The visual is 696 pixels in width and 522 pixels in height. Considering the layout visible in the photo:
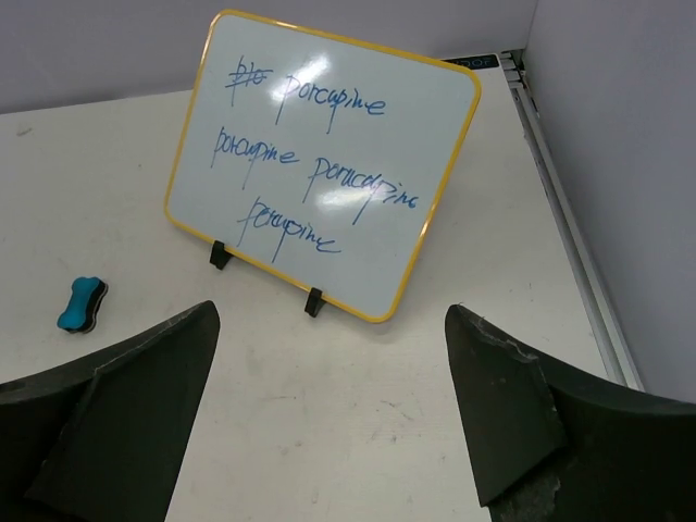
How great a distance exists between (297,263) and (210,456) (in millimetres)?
229

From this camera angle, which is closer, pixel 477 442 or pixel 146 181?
pixel 477 442

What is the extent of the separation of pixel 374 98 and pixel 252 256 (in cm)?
23.3

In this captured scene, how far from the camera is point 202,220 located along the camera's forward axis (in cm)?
55.4

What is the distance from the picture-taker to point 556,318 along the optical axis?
479 millimetres

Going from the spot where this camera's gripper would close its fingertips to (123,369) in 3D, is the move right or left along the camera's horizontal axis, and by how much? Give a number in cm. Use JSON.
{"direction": "left", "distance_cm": 4.1}

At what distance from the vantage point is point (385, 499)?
1.350 ft

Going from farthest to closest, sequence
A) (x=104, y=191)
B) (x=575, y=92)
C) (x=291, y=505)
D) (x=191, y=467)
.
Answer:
(x=104, y=191) → (x=575, y=92) → (x=191, y=467) → (x=291, y=505)

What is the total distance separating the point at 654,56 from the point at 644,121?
60 millimetres

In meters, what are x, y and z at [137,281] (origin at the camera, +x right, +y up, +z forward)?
(-0.281, -0.018, 0.564)

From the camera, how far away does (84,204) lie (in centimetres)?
64.2

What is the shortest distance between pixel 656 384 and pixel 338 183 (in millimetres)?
402

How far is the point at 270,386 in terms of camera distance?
1.566 ft

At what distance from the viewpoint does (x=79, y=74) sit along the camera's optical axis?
72.1 cm

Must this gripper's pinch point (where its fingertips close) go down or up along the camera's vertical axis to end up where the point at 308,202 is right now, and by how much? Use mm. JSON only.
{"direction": "up", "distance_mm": 91}

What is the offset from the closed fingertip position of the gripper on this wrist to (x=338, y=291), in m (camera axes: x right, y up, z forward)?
(-0.005, -0.012, 0.336)

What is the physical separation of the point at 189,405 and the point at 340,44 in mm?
441

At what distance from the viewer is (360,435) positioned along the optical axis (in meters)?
0.442

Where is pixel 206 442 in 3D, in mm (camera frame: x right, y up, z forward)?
(-153, -189, 456)

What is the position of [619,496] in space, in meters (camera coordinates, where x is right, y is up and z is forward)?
(0.040, -0.034, 0.063)

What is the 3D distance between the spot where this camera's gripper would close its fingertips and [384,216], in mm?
319

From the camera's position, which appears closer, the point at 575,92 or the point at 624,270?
the point at 624,270

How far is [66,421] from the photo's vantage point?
2.78 inches

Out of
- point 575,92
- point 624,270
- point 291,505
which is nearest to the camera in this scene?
point 291,505

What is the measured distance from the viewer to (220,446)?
17.81 inches

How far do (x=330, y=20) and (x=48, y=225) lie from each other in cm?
53.0
